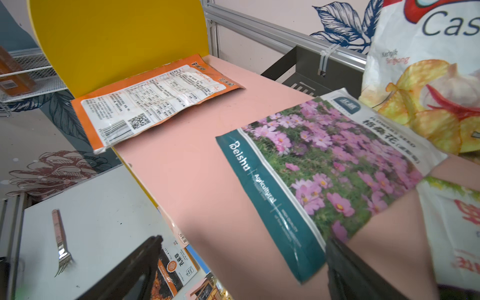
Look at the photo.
Q: The bag seen at <324, 161>: lateral and vertical shift needed to align the TCP?
A: Right by 0.064 m, then up by 0.021 m.
Q: After a 0.029 m push forward along its pointing axis, is the end effector still shy of the bag seen at <324, 161>? (Y/N)
A: Y.
